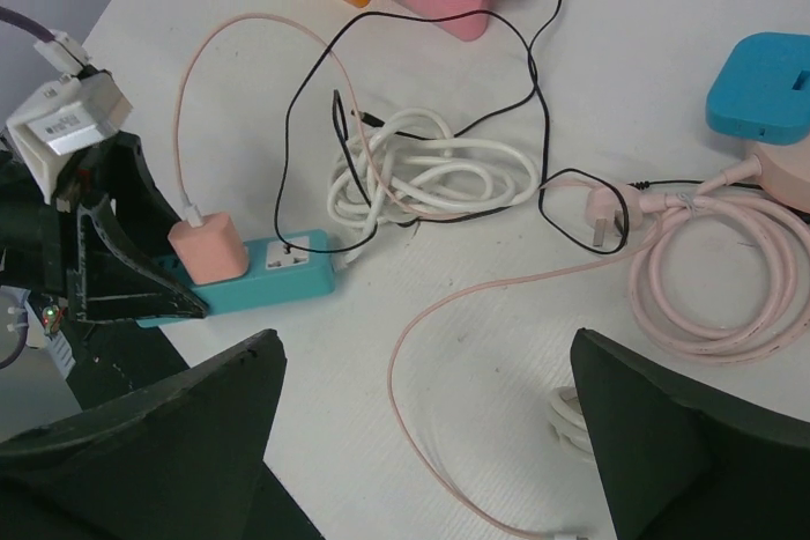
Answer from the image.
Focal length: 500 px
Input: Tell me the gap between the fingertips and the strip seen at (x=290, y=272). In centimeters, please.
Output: roughly 25 cm
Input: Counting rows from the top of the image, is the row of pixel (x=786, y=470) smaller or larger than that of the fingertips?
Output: The row number is larger for pixel (x=786, y=470).
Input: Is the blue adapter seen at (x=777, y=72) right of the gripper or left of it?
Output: Easy: right.
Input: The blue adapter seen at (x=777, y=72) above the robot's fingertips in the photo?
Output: Yes.
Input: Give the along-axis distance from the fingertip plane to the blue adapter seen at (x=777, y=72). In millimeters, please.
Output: 184 mm.
